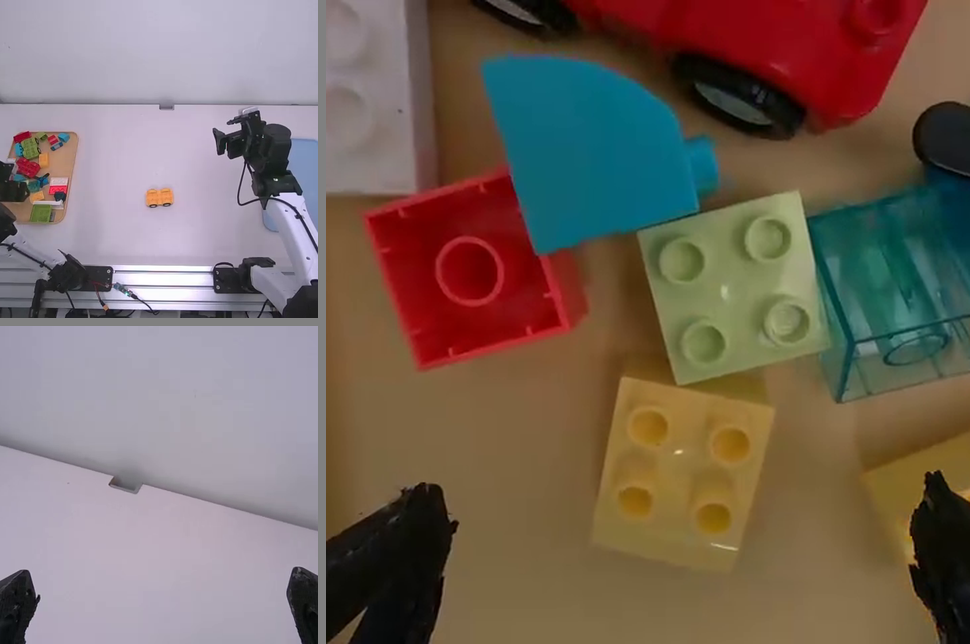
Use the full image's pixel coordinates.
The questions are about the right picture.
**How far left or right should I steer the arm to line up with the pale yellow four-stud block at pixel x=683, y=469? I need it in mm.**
1 millimeter to the right.

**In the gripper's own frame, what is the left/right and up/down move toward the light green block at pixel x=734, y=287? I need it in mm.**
11 millimeters to the right / 35 millimeters up.

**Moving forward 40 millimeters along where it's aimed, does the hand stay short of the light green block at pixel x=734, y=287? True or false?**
False.

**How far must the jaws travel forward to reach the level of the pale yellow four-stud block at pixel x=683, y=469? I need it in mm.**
15 millimeters.

